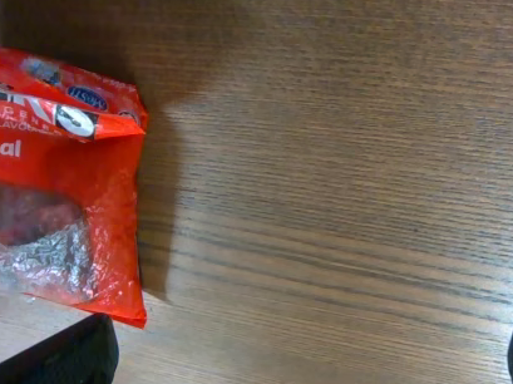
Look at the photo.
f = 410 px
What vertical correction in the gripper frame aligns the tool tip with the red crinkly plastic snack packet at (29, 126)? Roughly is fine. Up by 3 cm
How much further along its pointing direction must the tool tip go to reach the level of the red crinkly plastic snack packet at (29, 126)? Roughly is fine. 8 cm
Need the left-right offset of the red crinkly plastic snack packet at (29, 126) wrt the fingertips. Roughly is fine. Left by 11 cm
